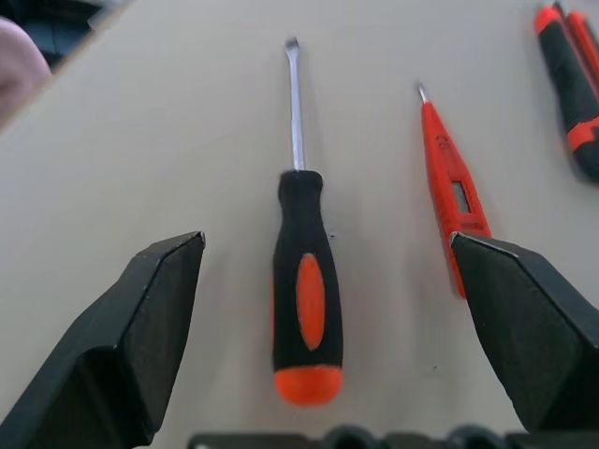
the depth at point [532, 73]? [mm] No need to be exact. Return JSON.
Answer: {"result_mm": 225}
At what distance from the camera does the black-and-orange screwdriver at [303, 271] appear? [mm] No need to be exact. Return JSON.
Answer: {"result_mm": 126}
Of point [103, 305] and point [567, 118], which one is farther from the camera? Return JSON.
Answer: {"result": "point [567, 118]"}
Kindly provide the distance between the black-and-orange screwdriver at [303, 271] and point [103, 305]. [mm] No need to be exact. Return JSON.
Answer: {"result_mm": 71}
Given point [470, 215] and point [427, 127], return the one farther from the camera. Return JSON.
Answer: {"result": "point [427, 127]"}
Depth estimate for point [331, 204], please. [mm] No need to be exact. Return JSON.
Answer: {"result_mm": 159}
